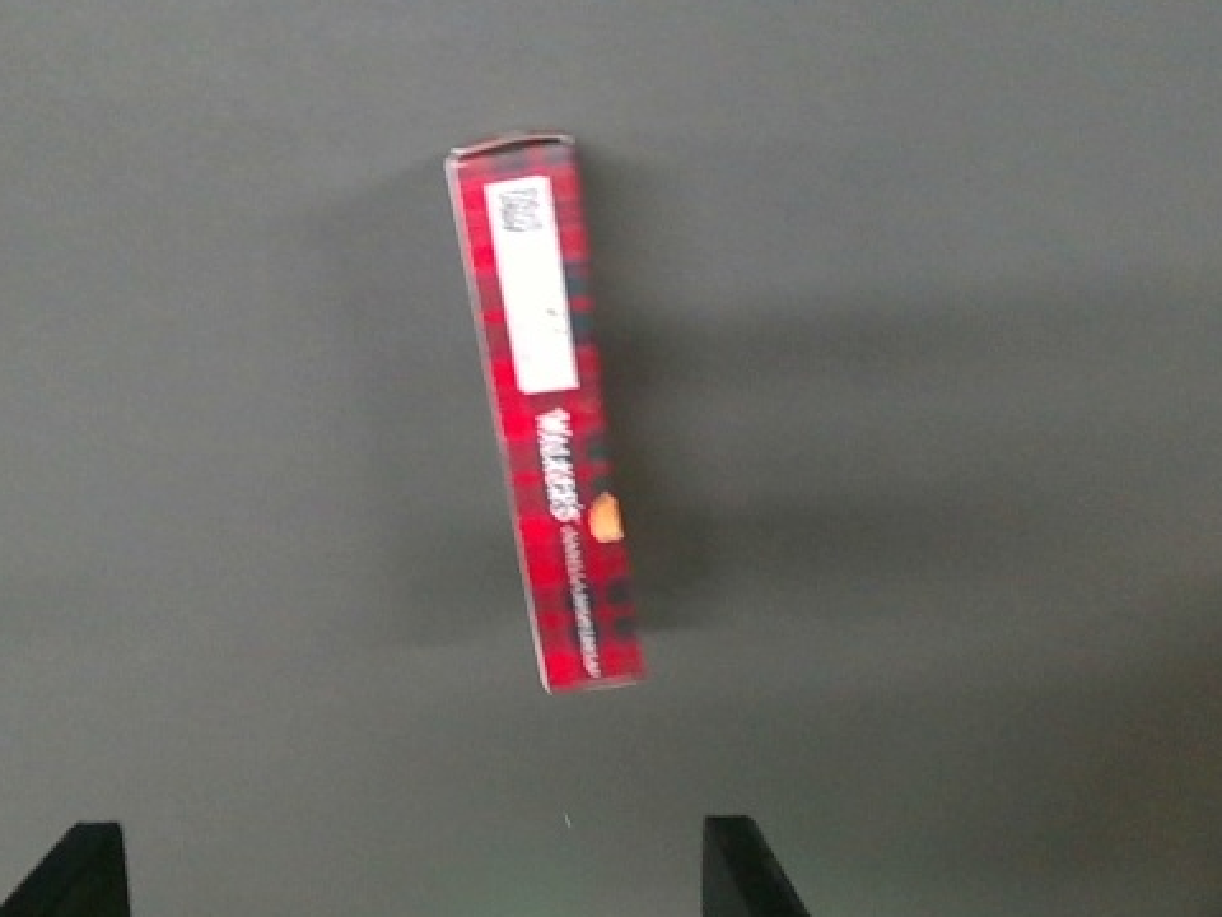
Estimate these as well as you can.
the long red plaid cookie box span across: 3.8 centimeters
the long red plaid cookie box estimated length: 22.0 centimeters
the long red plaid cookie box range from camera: 33.1 centimeters
